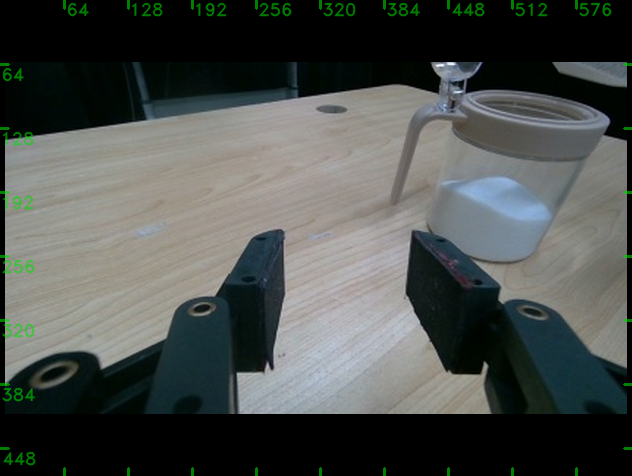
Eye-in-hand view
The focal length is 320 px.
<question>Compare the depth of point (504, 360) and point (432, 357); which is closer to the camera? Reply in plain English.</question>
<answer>The nearer one is point (504, 360).</answer>
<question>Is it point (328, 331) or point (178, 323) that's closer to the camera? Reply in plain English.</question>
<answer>Point (178, 323) is the nearer one.</answer>
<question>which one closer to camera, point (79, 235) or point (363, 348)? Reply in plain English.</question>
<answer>Point (363, 348), by the look of it.</answer>
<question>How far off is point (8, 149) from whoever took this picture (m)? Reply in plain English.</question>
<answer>0.34 m from the camera.</answer>
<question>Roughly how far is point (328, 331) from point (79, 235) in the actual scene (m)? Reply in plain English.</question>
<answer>0.19 m or so.</answer>
